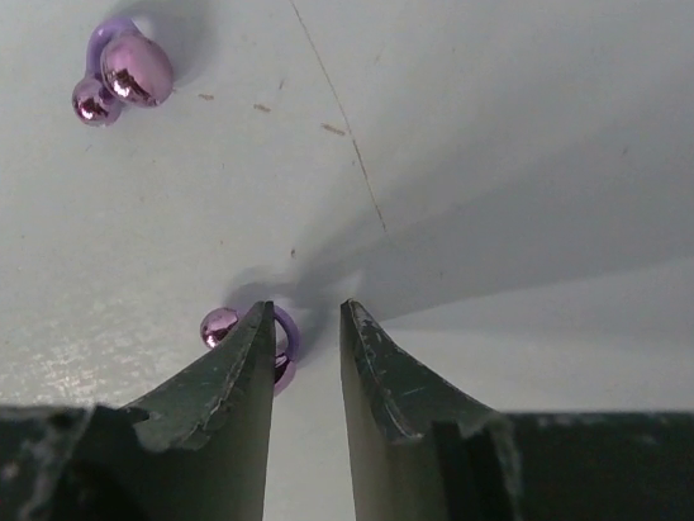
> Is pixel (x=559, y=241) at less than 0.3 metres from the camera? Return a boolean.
true
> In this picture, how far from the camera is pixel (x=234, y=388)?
0.086 metres
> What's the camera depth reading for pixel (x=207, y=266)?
0.155 metres
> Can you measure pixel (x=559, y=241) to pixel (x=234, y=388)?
0.087 metres
